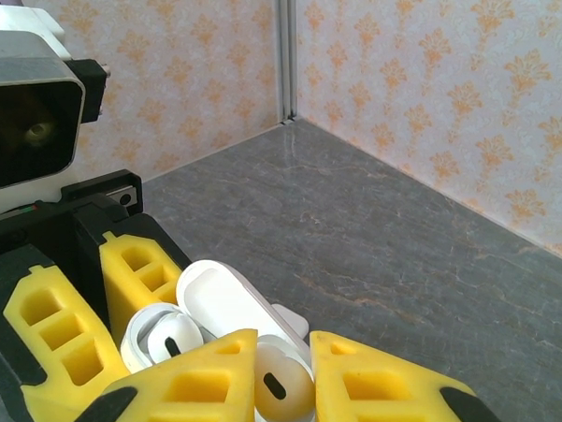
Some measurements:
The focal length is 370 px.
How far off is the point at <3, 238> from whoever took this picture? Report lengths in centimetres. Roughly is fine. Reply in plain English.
Along the camera's viewing axis, the point at <3, 238> is 13 centimetres out.
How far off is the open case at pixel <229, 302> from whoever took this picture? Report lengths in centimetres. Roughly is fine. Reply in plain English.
Along the camera's viewing axis, the open case at pixel <229, 302> is 11 centimetres out.
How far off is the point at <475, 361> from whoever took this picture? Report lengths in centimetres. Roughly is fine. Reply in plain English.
Along the camera's viewing axis, the point at <475, 361> is 41 centimetres out.
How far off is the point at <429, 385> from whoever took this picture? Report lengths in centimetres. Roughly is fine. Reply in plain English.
Along the camera's viewing axis, the point at <429, 385> is 6 centimetres out.
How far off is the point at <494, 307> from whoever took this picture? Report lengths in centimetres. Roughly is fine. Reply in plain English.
Along the camera's viewing axis, the point at <494, 307> is 46 centimetres out.
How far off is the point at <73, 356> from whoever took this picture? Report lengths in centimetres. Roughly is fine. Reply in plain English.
Along the camera's viewing axis, the point at <73, 356> is 11 centimetres out.
